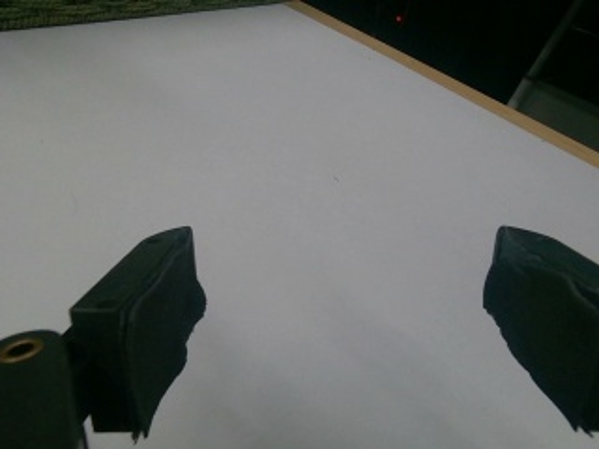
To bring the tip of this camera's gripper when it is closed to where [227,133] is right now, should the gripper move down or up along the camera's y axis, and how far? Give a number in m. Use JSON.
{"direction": "up", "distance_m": 0.066}

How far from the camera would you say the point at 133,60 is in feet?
1.020

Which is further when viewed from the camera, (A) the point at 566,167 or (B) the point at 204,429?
(A) the point at 566,167

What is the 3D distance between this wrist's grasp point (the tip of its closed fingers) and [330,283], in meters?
0.087

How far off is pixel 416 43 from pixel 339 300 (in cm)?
183.6

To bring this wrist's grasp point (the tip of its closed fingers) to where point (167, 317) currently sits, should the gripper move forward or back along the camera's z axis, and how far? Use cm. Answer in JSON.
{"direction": "back", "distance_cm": 3.4}

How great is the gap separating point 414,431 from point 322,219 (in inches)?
4.49

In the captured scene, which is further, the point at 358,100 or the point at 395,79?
the point at 395,79

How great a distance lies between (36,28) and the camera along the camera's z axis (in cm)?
31.3

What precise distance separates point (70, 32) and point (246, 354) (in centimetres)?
30.3

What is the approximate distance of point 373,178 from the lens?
26.8 centimetres

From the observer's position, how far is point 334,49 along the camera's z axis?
1.384ft

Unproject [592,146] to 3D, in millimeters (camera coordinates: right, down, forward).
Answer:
(1071, -284, 1457)

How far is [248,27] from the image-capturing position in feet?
1.356

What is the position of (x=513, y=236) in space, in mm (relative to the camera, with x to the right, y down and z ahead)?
(47, 3, 88)

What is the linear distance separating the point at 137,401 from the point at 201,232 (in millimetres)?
138

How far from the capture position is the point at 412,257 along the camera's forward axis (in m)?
0.222

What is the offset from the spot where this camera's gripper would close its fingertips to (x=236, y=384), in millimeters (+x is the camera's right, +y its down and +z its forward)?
(-34, 53, 39)

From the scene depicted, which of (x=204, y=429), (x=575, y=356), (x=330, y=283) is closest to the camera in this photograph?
(x=575, y=356)

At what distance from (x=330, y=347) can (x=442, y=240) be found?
107 millimetres

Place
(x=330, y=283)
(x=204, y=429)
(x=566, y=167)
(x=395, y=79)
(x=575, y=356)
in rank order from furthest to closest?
(x=395, y=79), (x=566, y=167), (x=330, y=283), (x=204, y=429), (x=575, y=356)

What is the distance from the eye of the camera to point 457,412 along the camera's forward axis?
16.2 cm

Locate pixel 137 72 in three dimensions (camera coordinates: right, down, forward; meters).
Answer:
(-0.119, -0.112, 0.300)

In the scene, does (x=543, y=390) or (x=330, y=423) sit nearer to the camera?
(x=543, y=390)

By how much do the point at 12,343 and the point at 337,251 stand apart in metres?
0.163

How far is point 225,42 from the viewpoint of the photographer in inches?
14.78

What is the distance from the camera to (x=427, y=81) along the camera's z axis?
0.418 metres
